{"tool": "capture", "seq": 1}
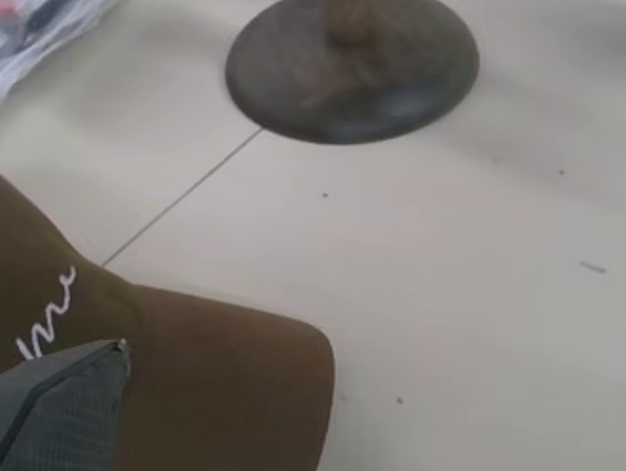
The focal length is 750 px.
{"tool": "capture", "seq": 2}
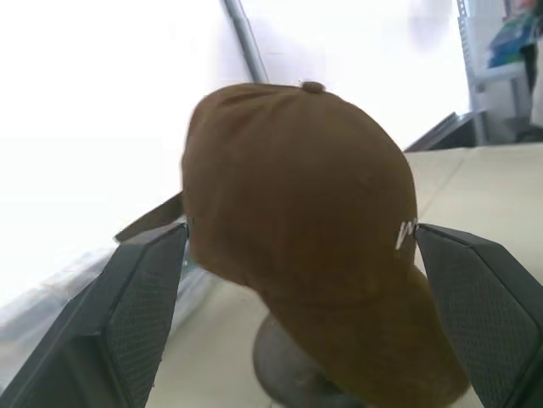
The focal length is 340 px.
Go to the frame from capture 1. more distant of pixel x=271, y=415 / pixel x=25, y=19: pixel x=25, y=19
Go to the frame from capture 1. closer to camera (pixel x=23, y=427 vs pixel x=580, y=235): pixel x=23, y=427
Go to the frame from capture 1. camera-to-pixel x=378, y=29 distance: 0.448 m
